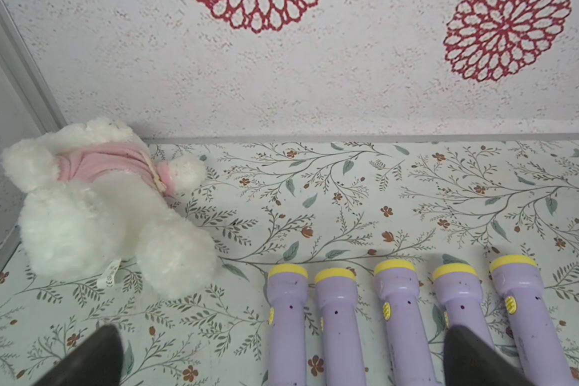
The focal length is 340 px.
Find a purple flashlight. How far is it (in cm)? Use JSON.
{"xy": [395, 274], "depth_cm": 35.8}
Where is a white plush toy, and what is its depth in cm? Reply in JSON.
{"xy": [98, 216], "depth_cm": 27.9}
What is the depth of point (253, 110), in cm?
58.1
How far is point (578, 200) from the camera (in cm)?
46.5
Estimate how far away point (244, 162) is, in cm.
54.6
